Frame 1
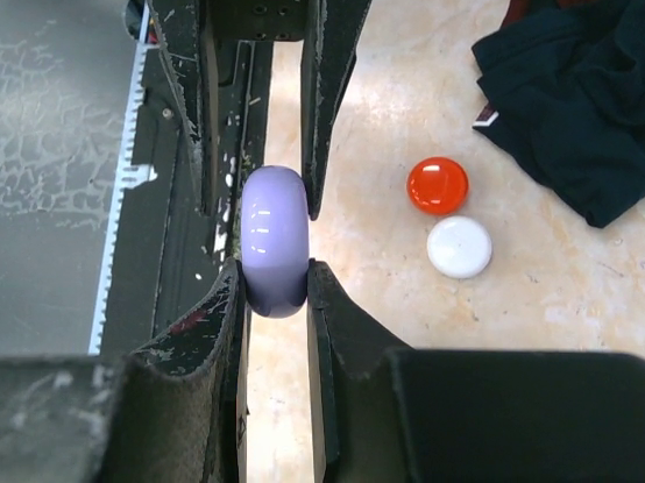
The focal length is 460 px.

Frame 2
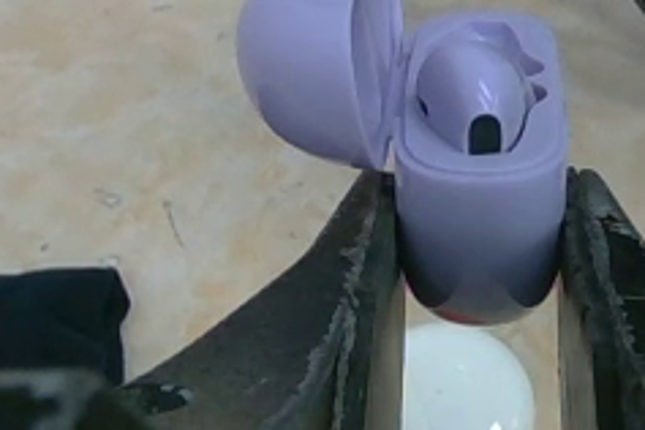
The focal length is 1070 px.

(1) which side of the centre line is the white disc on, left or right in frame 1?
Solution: Right
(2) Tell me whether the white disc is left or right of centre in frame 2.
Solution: Right
